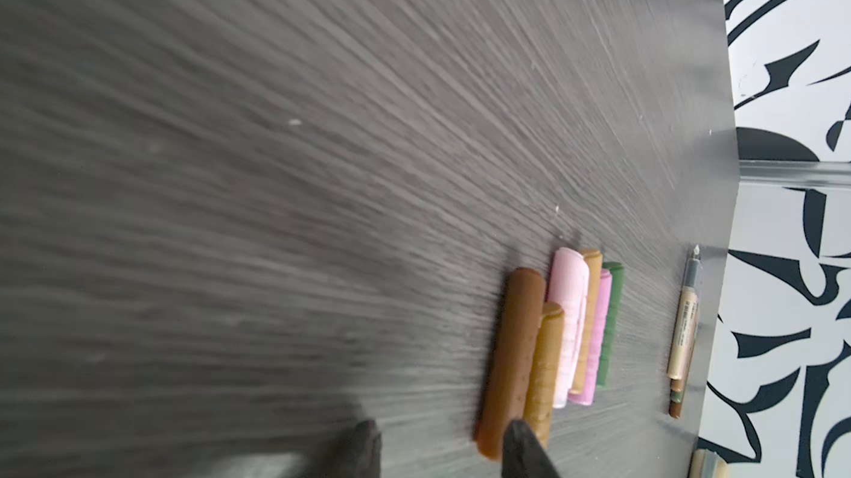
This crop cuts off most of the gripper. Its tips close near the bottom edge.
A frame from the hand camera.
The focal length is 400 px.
fingertips → the brown cap at pixel (x=509, y=360):
0.044 m
